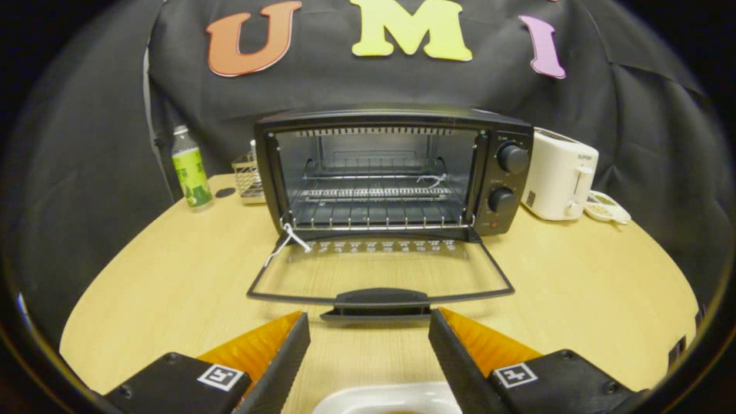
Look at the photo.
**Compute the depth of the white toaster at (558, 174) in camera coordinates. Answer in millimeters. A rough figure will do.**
312 mm

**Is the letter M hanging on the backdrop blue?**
No, the letter M is yellow.

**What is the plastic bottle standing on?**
The bottle is standing on the light wooden table.

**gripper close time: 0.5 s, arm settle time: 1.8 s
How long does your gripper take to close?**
My gripper takes 0.5 s to close.

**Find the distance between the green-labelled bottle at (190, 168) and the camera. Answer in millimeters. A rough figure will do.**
400 mm

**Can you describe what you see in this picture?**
I see a light wooden table holding a toaster oven with its door open, a white toaster, a bottle and a small wire basket, with colourful letters on a dark cloth behind and my gripper's fingers in front.

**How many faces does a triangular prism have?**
Five faces

